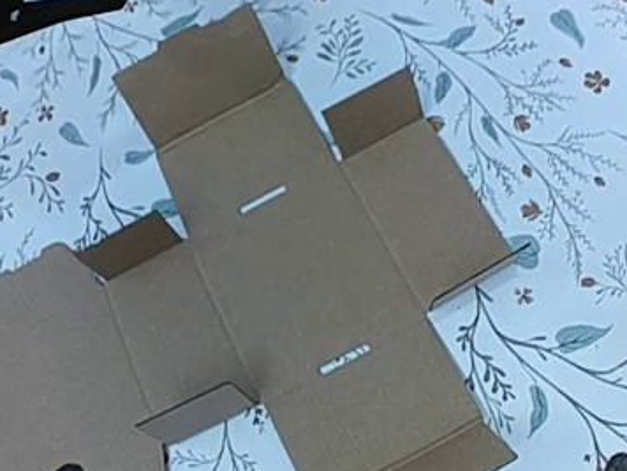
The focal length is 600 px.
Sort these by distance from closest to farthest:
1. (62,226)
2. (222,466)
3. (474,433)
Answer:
1. (474,433)
2. (222,466)
3. (62,226)

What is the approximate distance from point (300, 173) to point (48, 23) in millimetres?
168

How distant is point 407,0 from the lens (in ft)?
1.255

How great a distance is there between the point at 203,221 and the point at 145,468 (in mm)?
150

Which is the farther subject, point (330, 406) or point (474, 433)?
point (330, 406)

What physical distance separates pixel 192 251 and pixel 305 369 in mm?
97

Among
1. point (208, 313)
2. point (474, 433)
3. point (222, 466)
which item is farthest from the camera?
point (208, 313)

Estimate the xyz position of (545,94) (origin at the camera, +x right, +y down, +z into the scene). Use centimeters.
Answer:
(14.3, -8.6, 34.6)

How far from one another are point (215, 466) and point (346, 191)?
17.3 cm

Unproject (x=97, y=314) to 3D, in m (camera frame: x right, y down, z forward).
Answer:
(-0.132, 0.050, 0.352)

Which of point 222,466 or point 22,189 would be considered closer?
point 222,466

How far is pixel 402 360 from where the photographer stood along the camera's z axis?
1.032 ft

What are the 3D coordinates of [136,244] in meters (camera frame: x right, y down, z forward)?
(-0.103, 0.006, 0.342)

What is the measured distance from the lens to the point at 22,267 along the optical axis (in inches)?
14.59

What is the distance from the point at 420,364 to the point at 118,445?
0.179 metres

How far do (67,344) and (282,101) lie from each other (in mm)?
204

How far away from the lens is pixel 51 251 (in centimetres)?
37.1

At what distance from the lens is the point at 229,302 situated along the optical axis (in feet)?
1.116

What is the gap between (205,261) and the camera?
350 mm

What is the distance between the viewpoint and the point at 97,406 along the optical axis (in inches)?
13.15

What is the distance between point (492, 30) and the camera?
0.366 metres

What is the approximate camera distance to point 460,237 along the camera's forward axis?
0.329 meters

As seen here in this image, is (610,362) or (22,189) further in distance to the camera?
(22,189)
